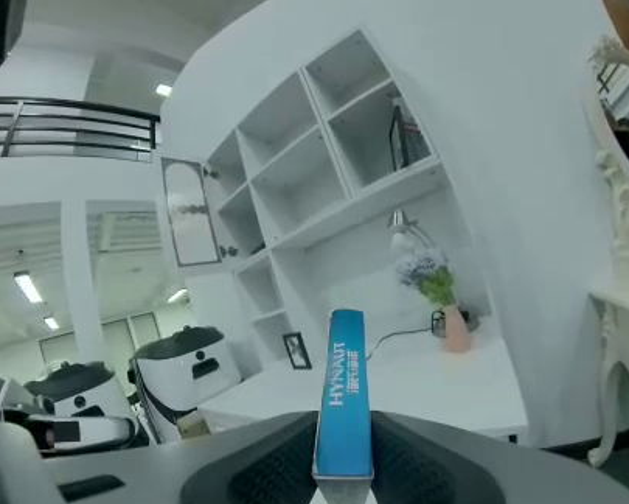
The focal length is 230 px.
Operator: How far away does the slim blue box seen at (x=344, y=391) sit from the point where this was shot in meters? No need to be exact.
Robot: Depth: 0.10 metres.
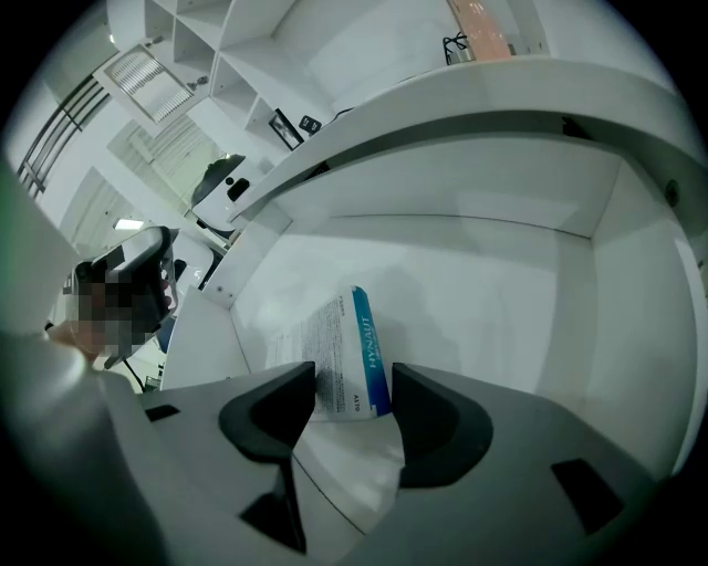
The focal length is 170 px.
Operator: How far away does the open drawer seen at (x=487, y=297) sit from the point where this was shot in meters? No need to be exact.
Robot: Depth: 0.10 metres.
